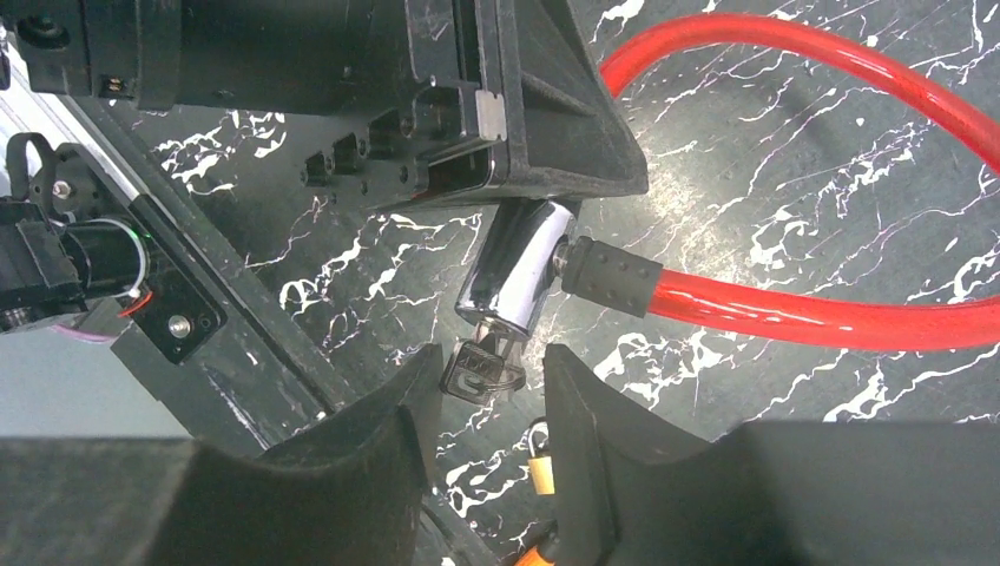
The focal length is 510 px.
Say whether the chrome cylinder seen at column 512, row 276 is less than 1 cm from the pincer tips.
No.
